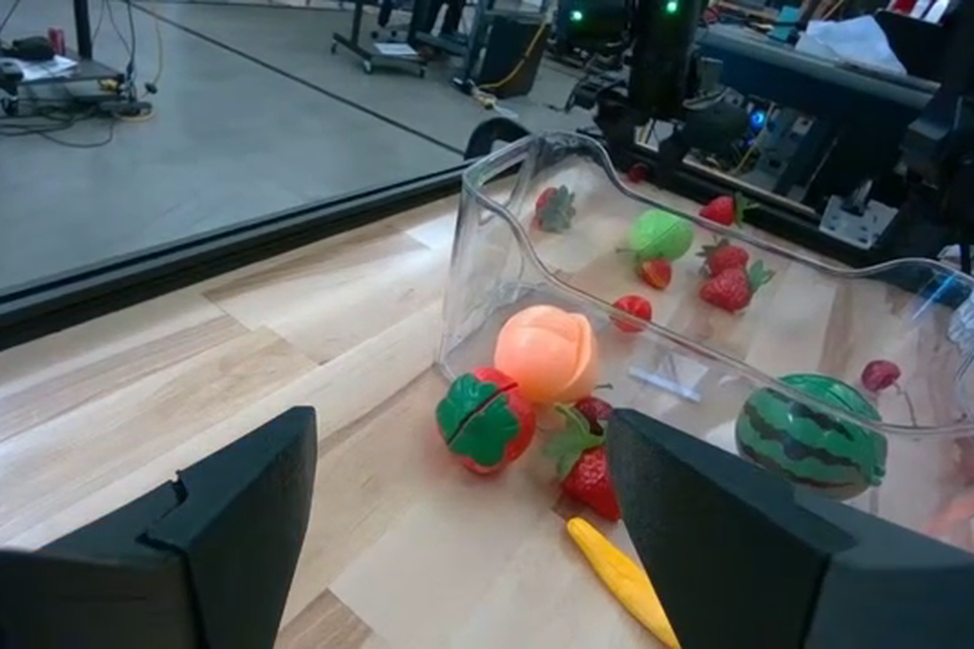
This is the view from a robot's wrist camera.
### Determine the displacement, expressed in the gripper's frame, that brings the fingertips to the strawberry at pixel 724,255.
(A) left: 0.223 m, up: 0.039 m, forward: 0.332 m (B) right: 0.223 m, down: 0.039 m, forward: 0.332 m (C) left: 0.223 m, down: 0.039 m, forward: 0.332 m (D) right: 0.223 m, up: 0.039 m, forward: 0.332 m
(B)

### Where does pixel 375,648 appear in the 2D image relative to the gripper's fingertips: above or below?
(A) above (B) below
(B)

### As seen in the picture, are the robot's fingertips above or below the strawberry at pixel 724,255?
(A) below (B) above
(A)

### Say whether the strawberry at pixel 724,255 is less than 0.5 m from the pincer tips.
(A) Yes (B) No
(A)

